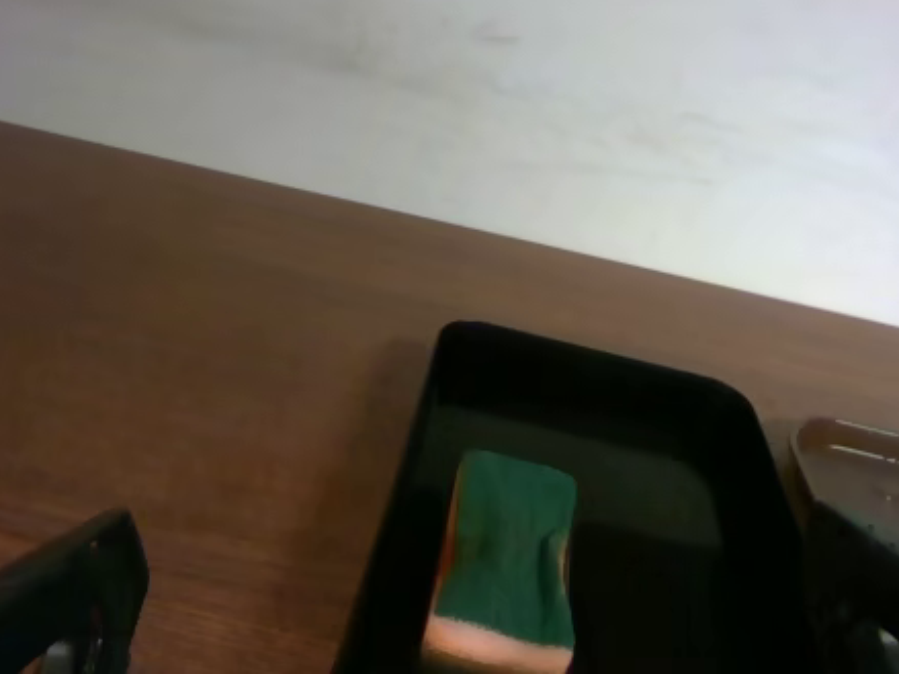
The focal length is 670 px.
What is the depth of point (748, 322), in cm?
58.9
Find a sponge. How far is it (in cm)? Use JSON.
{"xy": [500, 629], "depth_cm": 24.2}
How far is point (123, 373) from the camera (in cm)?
35.8
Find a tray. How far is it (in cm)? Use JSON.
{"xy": [687, 548], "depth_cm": 33.5}
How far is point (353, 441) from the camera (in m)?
0.351
